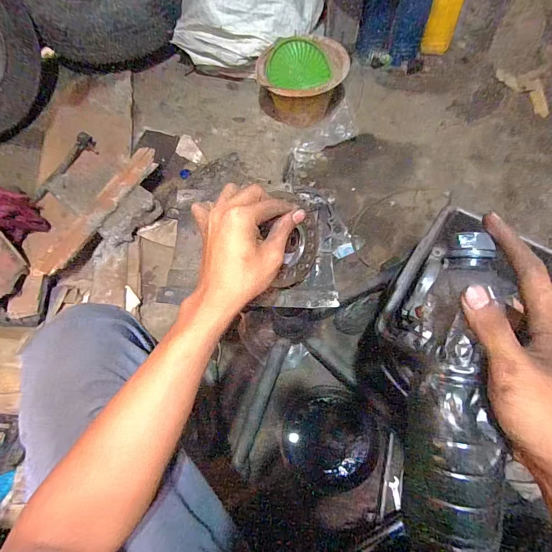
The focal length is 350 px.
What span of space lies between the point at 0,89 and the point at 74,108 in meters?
0.213

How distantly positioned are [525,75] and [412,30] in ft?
1.261

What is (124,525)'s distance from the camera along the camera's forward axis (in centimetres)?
27.8

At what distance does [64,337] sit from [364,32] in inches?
48.01

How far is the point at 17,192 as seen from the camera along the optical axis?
91.4 cm

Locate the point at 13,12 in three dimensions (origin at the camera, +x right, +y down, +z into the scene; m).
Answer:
(-0.805, -0.809, 1.061)

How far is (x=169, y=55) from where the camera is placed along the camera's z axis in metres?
1.275

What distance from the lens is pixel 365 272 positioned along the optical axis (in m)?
0.879

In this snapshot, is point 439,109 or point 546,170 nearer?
point 546,170

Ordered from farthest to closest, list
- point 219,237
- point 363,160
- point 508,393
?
point 363,160 → point 219,237 → point 508,393

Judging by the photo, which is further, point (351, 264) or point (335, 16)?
point (335, 16)

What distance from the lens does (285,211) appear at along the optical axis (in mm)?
345

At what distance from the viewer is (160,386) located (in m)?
0.296

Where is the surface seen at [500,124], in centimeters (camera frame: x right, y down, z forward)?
(67.9, -45.6, 104.5)

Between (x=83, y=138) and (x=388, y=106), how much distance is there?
94.0 centimetres

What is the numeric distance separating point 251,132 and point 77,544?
104.1cm

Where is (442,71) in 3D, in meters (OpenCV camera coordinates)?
(0.553, -0.679, 1.147)

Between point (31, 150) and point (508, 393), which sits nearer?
point (508, 393)

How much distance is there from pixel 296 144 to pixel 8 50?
0.943 metres

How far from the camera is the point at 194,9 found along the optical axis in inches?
39.97

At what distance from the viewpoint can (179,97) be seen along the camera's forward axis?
116.9cm

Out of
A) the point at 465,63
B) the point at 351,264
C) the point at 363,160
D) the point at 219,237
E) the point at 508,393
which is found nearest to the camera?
the point at 508,393

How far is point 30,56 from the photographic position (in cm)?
112.9
